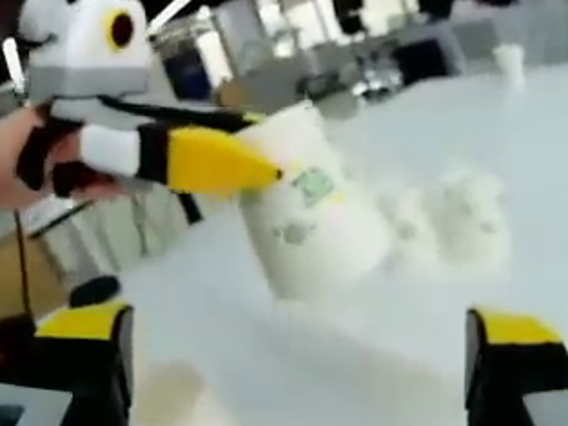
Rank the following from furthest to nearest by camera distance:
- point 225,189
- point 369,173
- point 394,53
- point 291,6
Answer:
1. point 291,6
2. point 394,53
3. point 369,173
4. point 225,189

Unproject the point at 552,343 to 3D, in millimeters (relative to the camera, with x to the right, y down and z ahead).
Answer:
(67, 37, 78)

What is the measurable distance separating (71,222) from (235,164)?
54.3cm

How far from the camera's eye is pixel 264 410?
0.926 ft

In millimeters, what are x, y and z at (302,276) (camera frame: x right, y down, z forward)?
(8, 29, 176)

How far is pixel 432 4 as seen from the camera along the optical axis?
12.928ft

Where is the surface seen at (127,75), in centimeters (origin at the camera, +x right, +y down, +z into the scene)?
(-10.2, -8.5, 22.3)

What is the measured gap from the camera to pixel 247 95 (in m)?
4.770

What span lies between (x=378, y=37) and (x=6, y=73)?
5.251 meters

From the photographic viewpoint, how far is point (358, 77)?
183.20 inches

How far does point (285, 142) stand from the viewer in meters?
0.167

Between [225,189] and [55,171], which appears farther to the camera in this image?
[55,171]

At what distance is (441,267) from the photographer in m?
0.357

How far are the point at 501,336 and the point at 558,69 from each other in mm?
993

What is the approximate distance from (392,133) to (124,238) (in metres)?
0.580

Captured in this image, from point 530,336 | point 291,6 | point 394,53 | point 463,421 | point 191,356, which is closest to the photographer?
point 530,336

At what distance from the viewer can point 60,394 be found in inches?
2.70

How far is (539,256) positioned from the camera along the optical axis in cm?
30.2

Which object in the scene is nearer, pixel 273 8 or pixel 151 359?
pixel 151 359

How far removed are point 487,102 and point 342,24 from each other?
13.672 feet

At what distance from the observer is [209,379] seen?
1.090ft

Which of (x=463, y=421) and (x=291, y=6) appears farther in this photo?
(x=291, y=6)

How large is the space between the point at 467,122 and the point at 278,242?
0.642 metres
